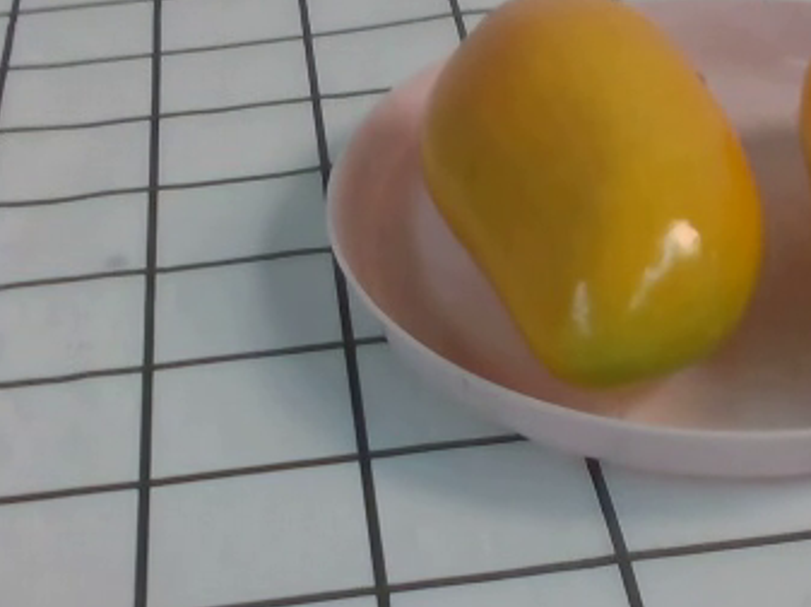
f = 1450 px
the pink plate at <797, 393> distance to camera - 31.0 centimeters
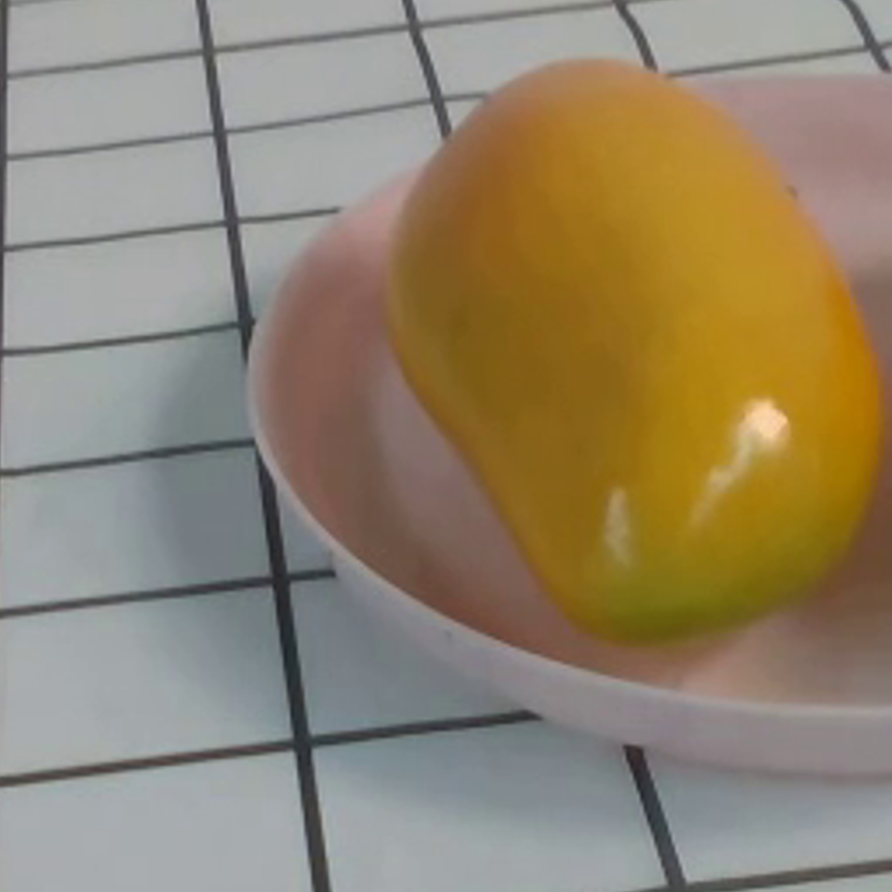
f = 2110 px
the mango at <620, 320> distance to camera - 30.0 centimeters
